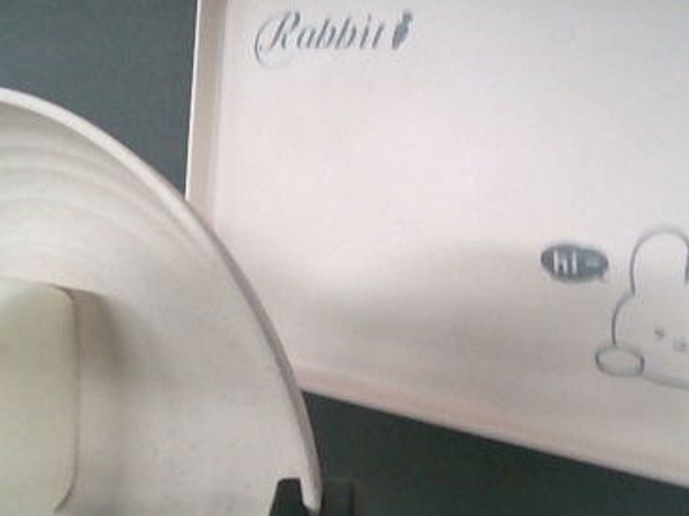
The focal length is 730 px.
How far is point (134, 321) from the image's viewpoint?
0.174m

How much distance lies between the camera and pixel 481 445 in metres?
0.325

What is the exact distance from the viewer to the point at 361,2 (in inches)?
13.28

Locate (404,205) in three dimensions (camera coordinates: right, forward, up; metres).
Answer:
(0.027, 0.333, 0.024)

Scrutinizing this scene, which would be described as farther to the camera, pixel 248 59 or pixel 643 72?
pixel 248 59

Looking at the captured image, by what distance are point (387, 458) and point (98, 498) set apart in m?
0.187

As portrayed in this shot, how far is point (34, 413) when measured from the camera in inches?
6.56

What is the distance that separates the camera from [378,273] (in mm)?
341

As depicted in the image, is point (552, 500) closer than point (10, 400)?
No

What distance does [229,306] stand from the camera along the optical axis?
156 mm

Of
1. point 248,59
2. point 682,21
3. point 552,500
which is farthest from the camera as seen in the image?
point 248,59

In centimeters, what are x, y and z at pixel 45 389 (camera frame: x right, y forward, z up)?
(-7.0, 16.9, -3.1)

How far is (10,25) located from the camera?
448 millimetres

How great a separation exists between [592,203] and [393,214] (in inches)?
3.47

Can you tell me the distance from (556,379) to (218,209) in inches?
7.45

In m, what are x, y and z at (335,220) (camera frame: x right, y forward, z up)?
(-0.004, 0.349, 0.018)

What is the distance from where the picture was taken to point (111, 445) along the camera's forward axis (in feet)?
0.590

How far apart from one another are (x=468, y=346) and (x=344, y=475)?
9.6cm

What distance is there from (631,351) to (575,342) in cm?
2.2

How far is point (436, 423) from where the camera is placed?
33.5cm

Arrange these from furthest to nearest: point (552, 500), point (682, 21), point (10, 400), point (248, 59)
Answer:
point (248, 59), point (552, 500), point (682, 21), point (10, 400)

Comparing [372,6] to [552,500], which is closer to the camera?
[552,500]

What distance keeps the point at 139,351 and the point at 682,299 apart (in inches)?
8.29
